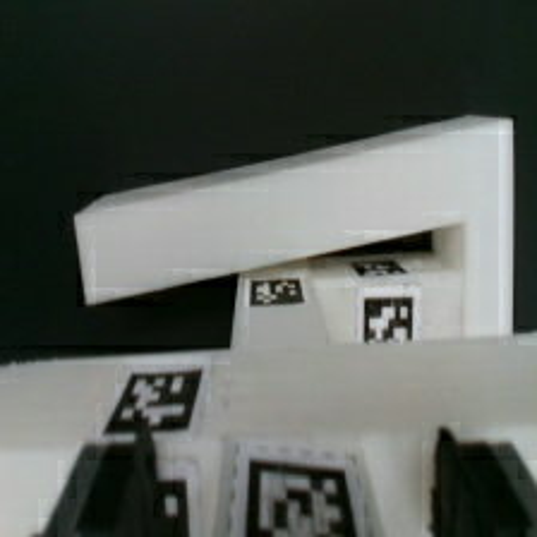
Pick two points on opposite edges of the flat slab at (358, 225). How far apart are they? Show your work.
True span ≈ 17.0 cm
Edge pixels: (75, 225), (511, 225)
Apparent span = 511 - 75 = 436 px
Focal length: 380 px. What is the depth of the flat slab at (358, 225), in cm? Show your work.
Distance = focal length * true span / apparent span = 380 * 17.0 / 436 = 14.8 cm
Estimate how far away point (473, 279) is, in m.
0.152
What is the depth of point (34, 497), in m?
0.076
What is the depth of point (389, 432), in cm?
8.4
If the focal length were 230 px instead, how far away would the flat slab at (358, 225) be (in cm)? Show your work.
Distance = focal length * true span / apparent span = 230 * 17.0 / 436 = 9.0 cm
